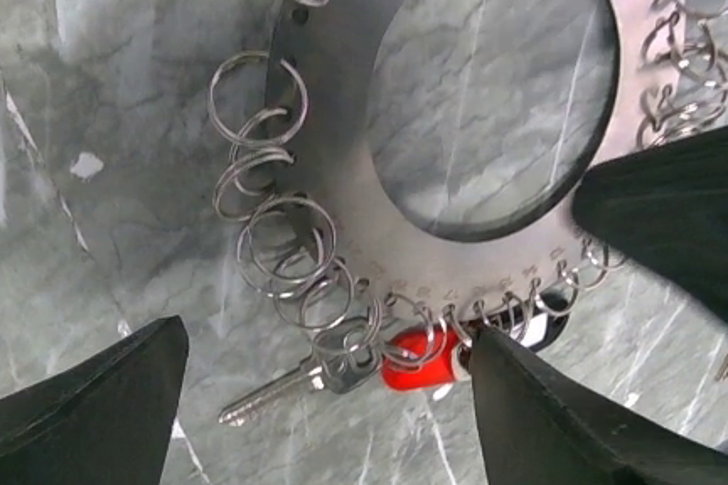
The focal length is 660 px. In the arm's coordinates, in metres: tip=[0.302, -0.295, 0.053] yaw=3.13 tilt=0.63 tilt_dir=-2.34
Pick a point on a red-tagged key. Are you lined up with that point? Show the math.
Red-tagged key: at (418, 357)
Spot straight below the gripper: (266, 265)
Error right in the image ≈ 0.048 m
Error up in the image ≈ -0.041 m
Image right, in the arm's axes = (cos(yaw), sin(yaw)) = (cos(3.13), sin(3.13)) = (-1.000, 0.012)
Image up, in the arm's axes = (-sin(yaw), cos(yaw)) = (-0.012, -1.000)
Move = error right × image right + error up × image up = 0.048 × (-1.000, 0.012) + (-0.041) × (-0.012, -1.000) = (-0.048, 0.042) m
Target = tip + move = (0.302, -0.295) + (-0.048, 0.042) = (0.254, -0.253) m
Length of the move = √((-0.048)² + 0.042²) = 0.064 m
Lined up (within 0.02 m)? 0.064 ≥ 0.02, so no
